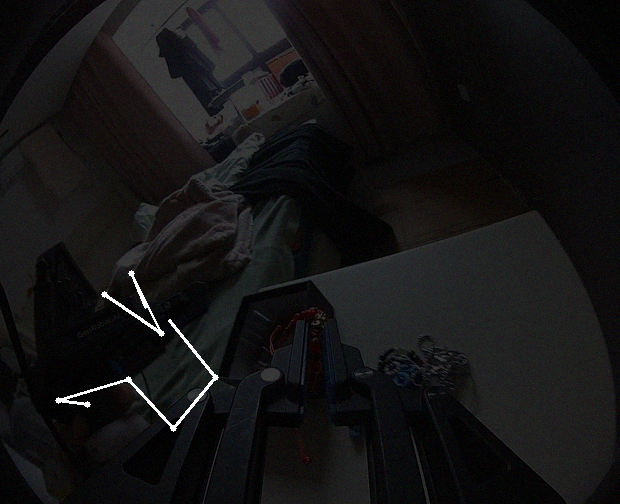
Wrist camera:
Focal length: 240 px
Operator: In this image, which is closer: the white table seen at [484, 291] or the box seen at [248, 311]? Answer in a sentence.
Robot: Of the two, the white table seen at [484, 291] and the box seen at [248, 311], the one nearest the camera is the white table.
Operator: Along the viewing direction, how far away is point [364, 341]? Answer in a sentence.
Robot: Measured from the camera, point [364, 341] is 9.4 in away.
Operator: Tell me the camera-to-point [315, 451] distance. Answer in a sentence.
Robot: The estimated depth of point [315, 451] from the camera is 7.0 in.
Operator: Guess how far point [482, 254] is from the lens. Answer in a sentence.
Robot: The distance between the lens and point [482, 254] is 8.6 in.
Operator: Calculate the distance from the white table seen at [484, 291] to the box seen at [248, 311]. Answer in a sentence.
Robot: The straight-line distance between the white table seen at [484, 291] and the box seen at [248, 311] is 10.9 in.
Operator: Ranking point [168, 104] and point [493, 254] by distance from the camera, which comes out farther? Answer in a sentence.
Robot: When point [168, 104] and point [493, 254] are compared by camera distance, the farther is point [168, 104].
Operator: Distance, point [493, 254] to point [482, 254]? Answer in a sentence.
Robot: The estimated distance from point [482, 254] to point [493, 254] is 0.5 in.
